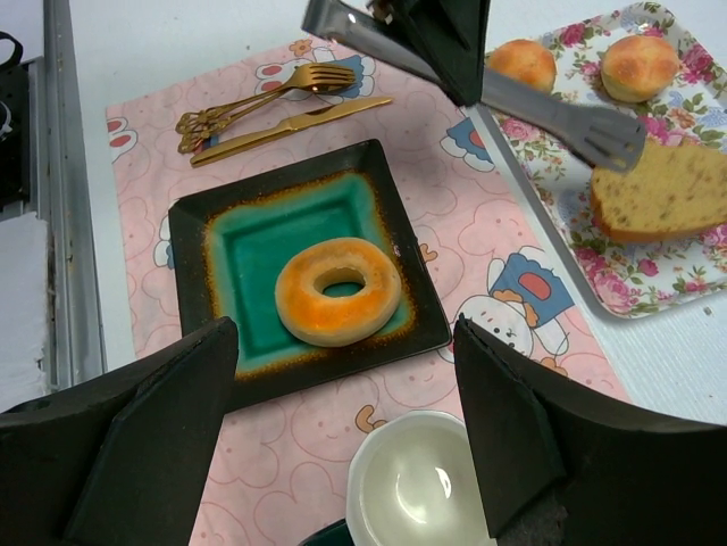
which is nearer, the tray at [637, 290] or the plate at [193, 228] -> The tray
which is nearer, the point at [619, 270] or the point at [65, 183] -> The point at [619, 270]
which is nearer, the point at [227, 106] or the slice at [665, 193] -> The slice at [665, 193]
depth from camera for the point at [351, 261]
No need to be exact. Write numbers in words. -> Thirty-five centimetres
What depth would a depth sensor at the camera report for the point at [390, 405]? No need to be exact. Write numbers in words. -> Thirty-four centimetres
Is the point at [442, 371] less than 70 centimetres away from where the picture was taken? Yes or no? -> Yes
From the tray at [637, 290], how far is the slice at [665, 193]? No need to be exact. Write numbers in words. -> Eight centimetres
